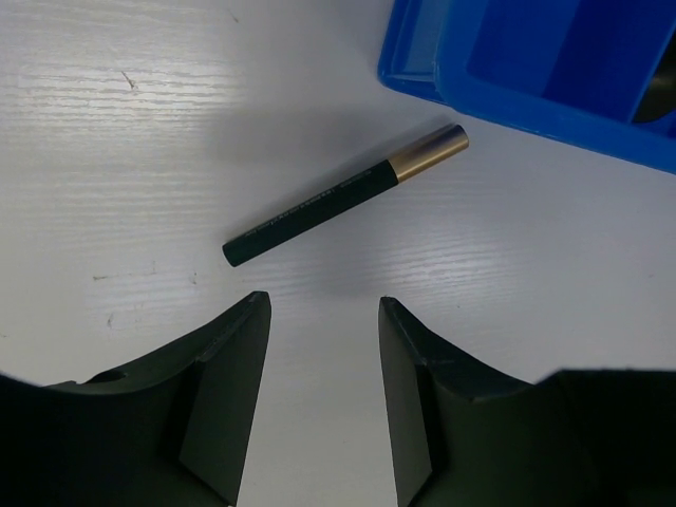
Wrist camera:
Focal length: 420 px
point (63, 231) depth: 19.5 centimeters.
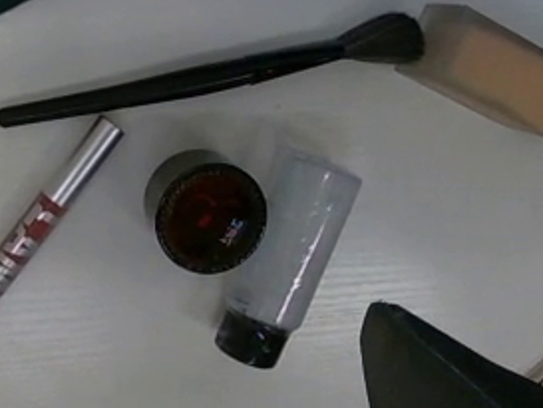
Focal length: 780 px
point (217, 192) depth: 30.6 centimeters.
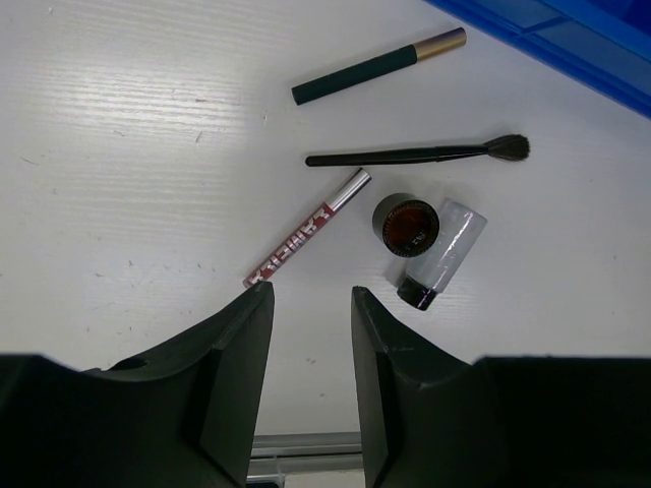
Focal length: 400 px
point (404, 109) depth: 30.5 centimeters.
